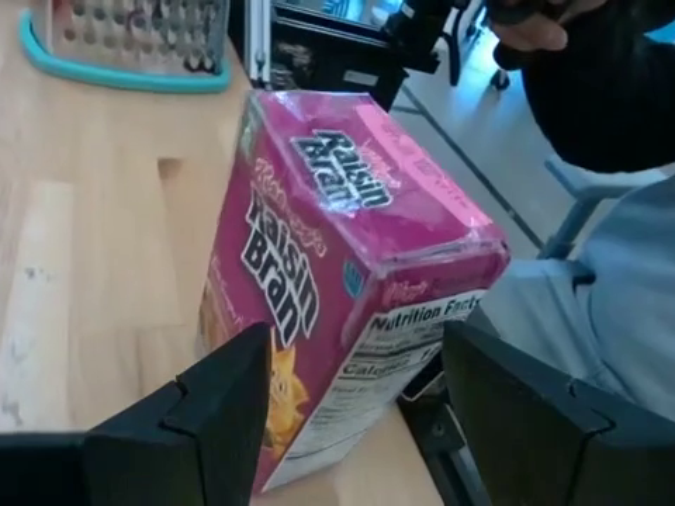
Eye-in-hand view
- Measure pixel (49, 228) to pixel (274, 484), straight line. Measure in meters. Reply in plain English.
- The real-world distance between pixel (49, 228) and pixel (274, 484) is approximately 0.162m.
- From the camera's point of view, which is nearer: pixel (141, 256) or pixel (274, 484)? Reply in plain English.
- From the camera's viewpoint, the closer of pixel (141, 256) and pixel (274, 484) is pixel (274, 484).
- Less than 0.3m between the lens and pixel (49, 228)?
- Yes.
